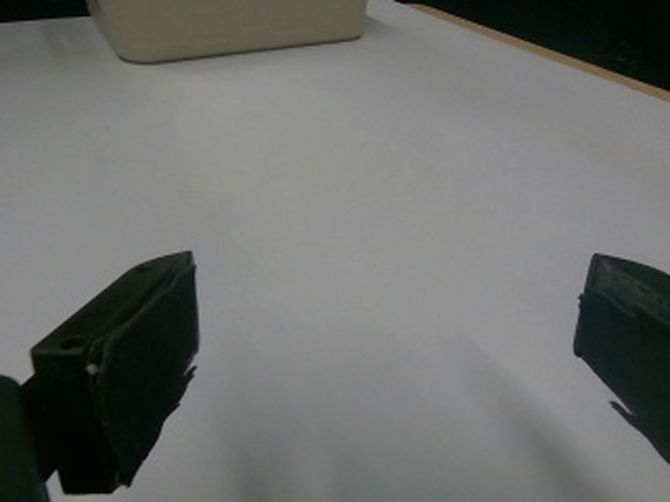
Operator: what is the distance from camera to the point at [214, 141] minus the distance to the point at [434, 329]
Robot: ~11.2 cm.
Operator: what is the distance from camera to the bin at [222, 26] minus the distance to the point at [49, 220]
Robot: ~16.6 cm.
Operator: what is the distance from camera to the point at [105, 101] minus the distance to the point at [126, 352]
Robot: ~27.2 cm.
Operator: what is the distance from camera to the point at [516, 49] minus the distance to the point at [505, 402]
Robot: ~31.8 cm.
